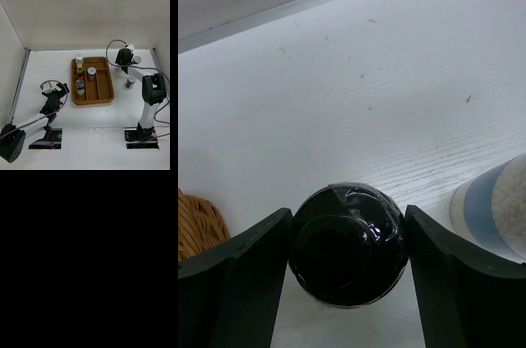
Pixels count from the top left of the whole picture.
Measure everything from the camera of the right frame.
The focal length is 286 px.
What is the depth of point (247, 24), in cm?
28.5
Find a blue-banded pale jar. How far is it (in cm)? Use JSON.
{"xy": [516, 210], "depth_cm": 11.9}
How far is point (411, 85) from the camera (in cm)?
25.7
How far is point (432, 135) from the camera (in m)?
0.248
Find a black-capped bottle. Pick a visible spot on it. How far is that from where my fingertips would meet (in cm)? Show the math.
Where the fingertips would meet: at (348, 213), depth ≈ 14.9 cm
Black-capped bottle: at (346, 243), depth ≈ 10.7 cm
Ahead = object depth − fingertip depth = 10.7 − 14.9 = -4.2 cm
Right of the fingertips ≈ 0.1 cm
Down from the fingertips ≈ 0.6 cm
Straight-line distance = √(ahead² + right² + down²) = √((-4.2)² + 0.1² + 0.6²) = 4.2 cm
